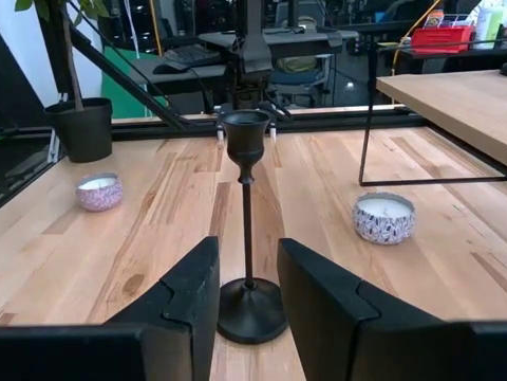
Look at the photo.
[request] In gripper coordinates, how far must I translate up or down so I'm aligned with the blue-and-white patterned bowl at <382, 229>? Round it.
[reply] 10 centimeters down
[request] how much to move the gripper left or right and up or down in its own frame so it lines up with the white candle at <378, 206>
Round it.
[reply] 16 centimeters right, 9 centimeters down
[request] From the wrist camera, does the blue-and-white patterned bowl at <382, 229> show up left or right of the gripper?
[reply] right
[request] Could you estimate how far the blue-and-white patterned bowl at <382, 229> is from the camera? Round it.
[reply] 35 centimeters
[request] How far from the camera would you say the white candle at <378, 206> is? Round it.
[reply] 37 centimeters
